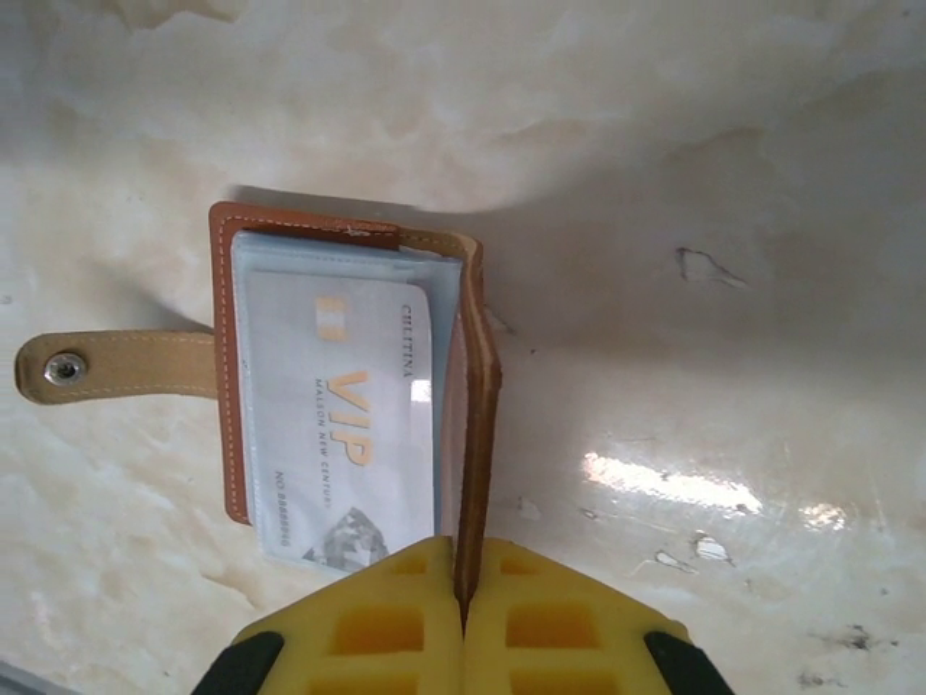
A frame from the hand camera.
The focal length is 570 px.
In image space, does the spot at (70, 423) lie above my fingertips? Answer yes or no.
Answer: Yes
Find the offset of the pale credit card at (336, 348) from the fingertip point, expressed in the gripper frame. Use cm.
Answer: Left 3.3 centimetres, up 1.1 centimetres, forward 6.2 centimetres
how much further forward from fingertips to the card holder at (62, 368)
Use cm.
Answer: 7.6 centimetres
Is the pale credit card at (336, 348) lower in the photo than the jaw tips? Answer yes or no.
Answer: No
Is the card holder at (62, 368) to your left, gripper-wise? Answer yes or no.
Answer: Yes
